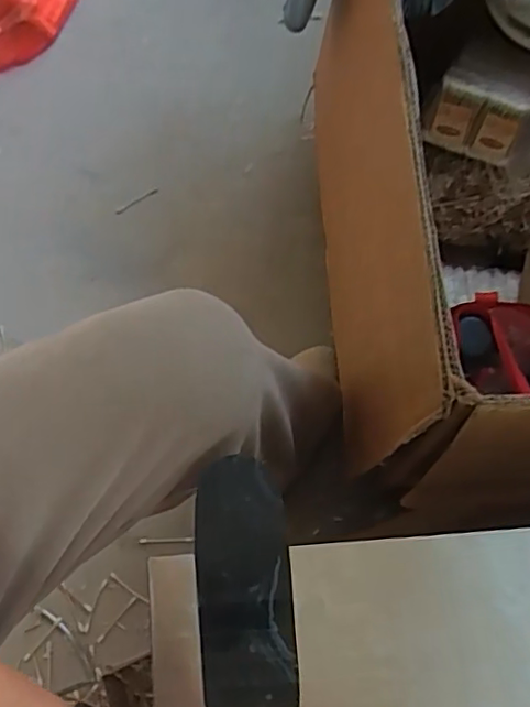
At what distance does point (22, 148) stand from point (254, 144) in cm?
36.8

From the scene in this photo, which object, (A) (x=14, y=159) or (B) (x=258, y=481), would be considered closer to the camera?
(B) (x=258, y=481)

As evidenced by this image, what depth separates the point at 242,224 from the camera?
1.063 m

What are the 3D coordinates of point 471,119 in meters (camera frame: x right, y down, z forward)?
(0.237, -0.261, 0.843)

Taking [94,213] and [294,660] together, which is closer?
[294,660]

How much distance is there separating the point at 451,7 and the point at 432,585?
681 millimetres

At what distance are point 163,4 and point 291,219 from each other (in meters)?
0.434

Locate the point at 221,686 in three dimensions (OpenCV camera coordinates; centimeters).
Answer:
(-2.8, 21.3, 39.8)

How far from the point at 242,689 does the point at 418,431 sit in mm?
280

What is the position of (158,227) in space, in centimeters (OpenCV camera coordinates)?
(-16.6, -18.1, 105.9)

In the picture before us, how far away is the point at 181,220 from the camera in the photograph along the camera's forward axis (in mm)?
1063

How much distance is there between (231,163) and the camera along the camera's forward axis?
1.094m

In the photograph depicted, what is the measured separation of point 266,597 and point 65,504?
0.464 ft

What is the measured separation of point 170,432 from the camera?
1.383 ft

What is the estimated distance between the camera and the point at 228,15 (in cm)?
119.4

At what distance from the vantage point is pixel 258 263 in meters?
1.042

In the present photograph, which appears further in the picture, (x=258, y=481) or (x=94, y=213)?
(x=94, y=213)

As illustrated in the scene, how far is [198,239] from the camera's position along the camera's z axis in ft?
3.463

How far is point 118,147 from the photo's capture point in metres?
1.105

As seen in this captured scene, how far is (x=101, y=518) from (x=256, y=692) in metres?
0.147

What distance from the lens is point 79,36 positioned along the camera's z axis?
46.67 inches
